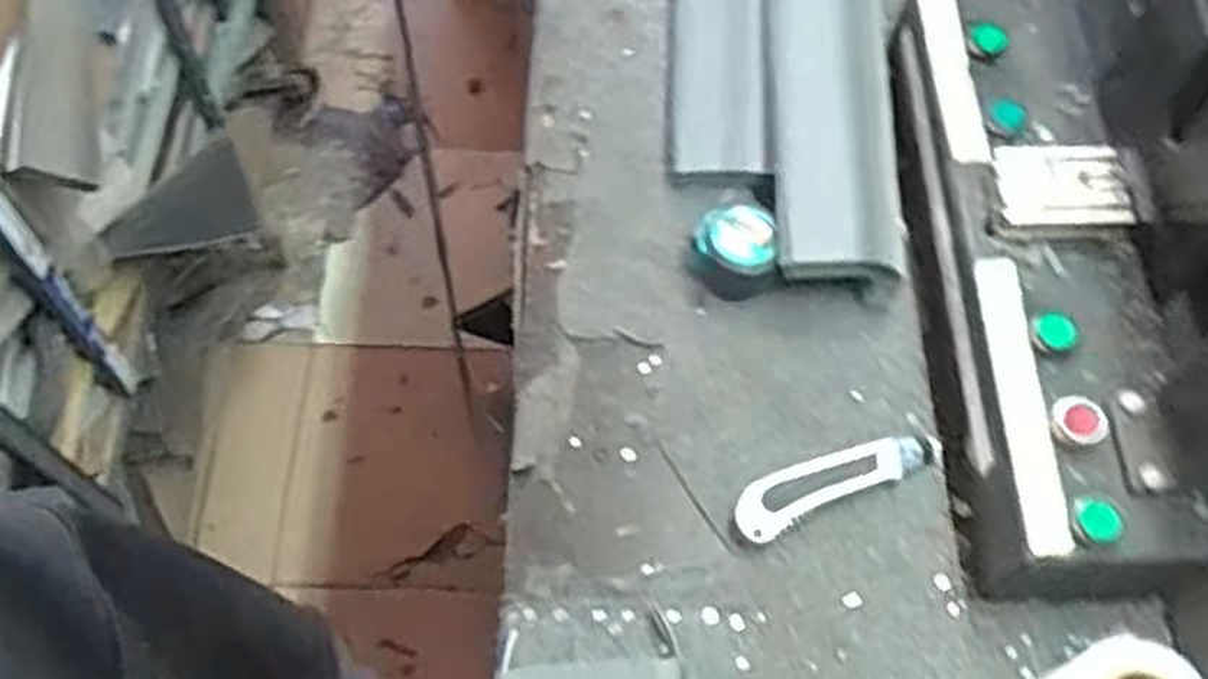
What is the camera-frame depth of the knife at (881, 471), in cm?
71.5
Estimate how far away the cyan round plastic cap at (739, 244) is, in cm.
78.4
